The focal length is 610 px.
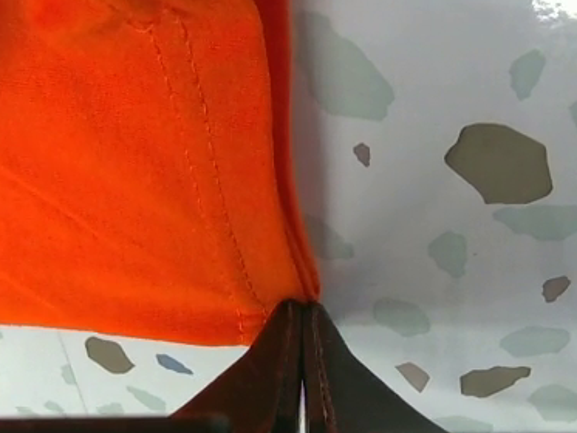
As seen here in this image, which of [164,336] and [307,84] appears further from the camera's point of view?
[164,336]

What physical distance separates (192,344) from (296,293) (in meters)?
0.038

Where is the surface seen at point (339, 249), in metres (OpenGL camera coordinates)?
(0.011, -0.007, -0.133)

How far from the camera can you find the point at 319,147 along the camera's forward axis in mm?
116

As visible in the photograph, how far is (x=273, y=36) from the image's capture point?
0.100 metres

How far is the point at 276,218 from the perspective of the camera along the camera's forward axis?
12.5cm

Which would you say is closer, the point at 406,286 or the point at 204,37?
the point at 204,37

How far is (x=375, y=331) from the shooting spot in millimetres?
151

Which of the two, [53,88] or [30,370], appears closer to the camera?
[53,88]

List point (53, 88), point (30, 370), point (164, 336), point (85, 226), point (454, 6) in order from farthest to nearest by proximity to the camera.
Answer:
point (30, 370) > point (164, 336) > point (85, 226) > point (53, 88) > point (454, 6)

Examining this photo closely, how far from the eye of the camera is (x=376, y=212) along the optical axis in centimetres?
12.4

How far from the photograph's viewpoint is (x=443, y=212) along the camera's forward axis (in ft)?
0.395

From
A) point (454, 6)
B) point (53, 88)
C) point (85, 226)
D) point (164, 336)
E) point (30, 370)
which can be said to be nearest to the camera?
point (454, 6)

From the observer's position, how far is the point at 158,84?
10.9 centimetres

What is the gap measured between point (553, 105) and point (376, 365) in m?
0.086

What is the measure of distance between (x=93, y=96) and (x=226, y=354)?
0.086 m

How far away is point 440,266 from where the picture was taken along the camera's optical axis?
0.130 metres

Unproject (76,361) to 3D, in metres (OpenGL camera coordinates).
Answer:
(-0.066, -0.045, -0.191)

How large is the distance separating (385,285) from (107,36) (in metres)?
0.078

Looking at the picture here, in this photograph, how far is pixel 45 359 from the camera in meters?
0.194

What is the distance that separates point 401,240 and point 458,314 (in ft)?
0.089

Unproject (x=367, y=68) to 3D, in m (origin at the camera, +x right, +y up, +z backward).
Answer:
(0.013, 0.025, -0.102)

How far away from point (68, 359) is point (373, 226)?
11.6cm
